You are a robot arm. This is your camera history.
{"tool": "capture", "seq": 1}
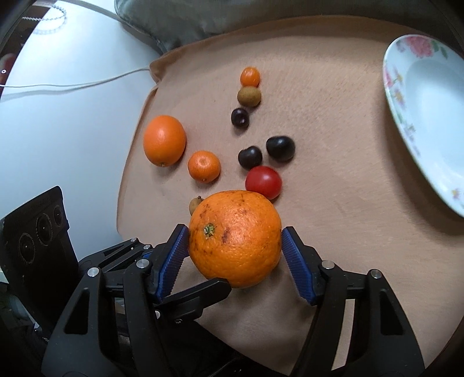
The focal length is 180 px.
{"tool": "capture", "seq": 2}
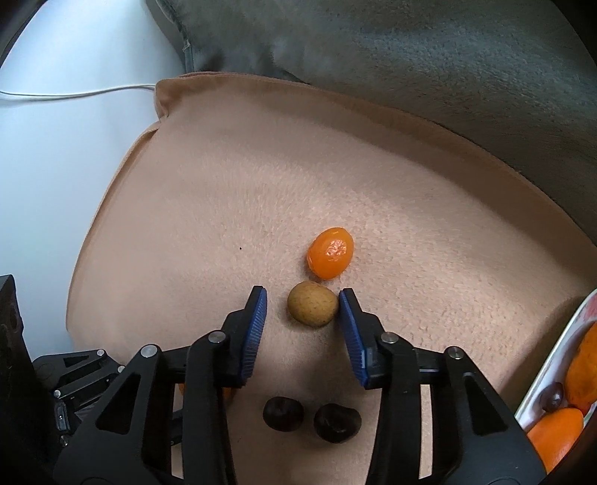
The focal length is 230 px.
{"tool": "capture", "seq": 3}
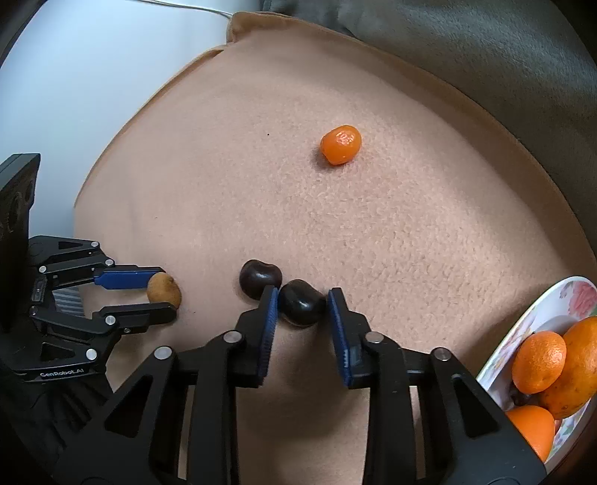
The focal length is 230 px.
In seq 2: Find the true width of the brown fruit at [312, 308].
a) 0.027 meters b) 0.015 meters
a
